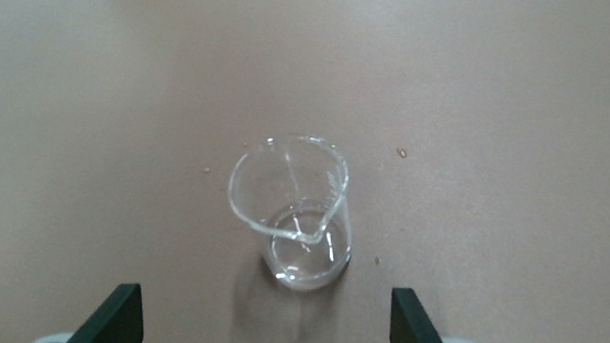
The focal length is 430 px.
**Question:** fingertips to the cup located at <287, 188>, forward component along the tool axis only? [centimetres]
**Answer:** 7.6cm

**Question:** Before grasping the cup located at <287, 188>, what lateral and vertical alignment move is needed? [centimetres]
**Answer:** 0.5cm to the right; 2.5cm up

